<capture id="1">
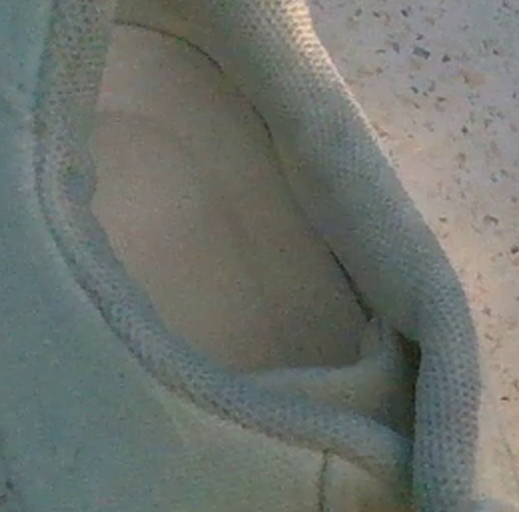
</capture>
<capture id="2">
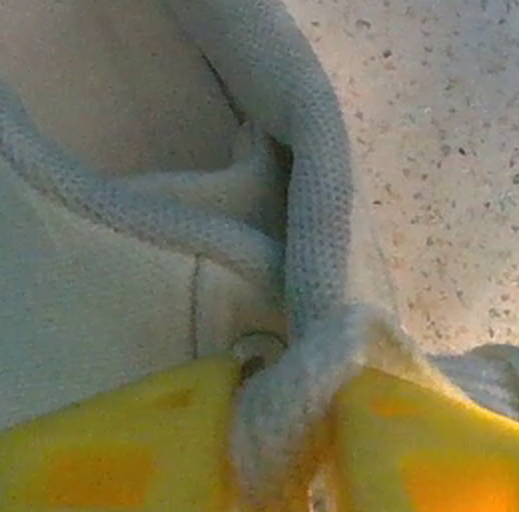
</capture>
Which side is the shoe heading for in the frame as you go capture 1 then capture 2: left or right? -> Left.
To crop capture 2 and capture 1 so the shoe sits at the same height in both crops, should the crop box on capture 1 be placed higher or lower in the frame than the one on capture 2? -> Lower.
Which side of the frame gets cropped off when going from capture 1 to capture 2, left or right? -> Left.
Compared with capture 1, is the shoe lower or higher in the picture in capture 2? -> Higher.
